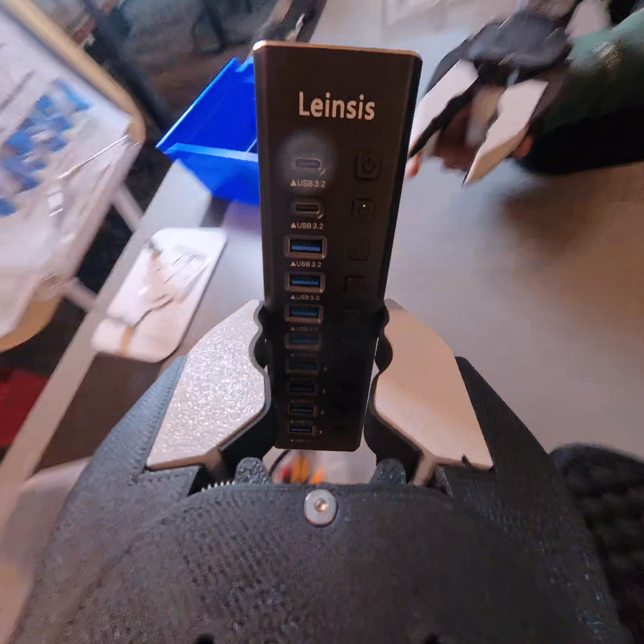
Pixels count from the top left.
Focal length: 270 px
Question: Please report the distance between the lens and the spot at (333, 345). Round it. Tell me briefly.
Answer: Its depth is about 0.12 m.

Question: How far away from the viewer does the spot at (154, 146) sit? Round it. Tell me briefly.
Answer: I'd estimate 2.18 m.

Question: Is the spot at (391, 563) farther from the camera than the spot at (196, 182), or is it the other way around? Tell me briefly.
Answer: The spot at (196, 182) is further.

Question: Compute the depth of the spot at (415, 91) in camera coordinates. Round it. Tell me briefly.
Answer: Looks like 0.08 m.

